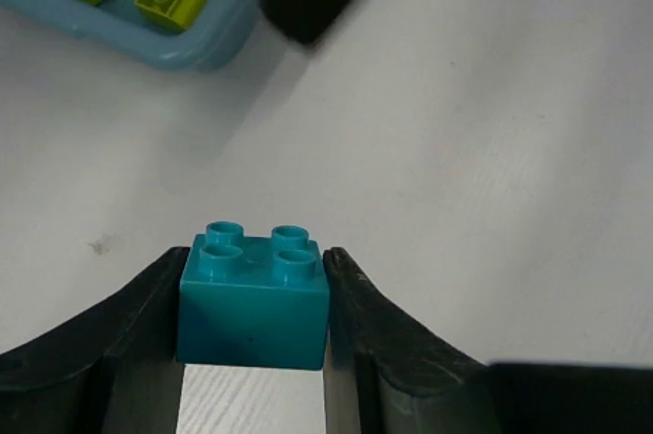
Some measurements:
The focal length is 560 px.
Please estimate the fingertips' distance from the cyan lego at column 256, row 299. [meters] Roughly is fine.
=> My estimate: 0.04 m.
